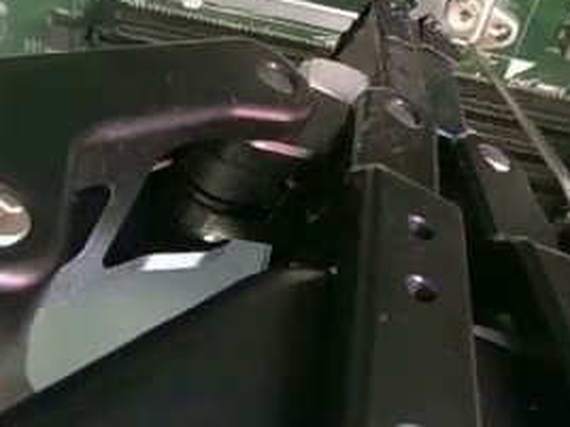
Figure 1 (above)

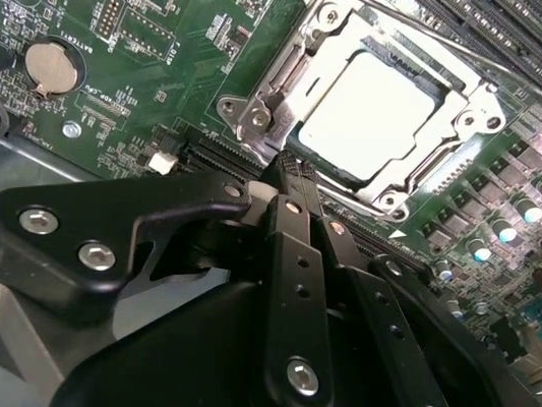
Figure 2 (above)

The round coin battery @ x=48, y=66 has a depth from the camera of 0.152 m.
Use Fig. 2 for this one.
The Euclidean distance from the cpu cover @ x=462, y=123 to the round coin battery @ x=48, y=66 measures 0.163 m.
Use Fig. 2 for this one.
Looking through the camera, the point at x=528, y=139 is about 0.170 m away.
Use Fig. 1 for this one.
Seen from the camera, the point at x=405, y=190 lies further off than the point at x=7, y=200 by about 0.024 m.
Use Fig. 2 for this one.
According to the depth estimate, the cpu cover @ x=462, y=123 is 0.161 m from the camera.
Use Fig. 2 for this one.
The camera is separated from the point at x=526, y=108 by 0.163 m.
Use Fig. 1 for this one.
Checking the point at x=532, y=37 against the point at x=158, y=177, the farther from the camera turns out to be the point at x=532, y=37.
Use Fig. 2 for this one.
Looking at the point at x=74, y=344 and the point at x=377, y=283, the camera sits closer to the point at x=74, y=344.
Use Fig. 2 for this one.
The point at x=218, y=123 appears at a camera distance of 0.170 m.
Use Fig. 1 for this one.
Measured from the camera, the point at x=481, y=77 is 0.224 m away.
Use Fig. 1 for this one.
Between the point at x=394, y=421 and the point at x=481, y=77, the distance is 0.171 m.
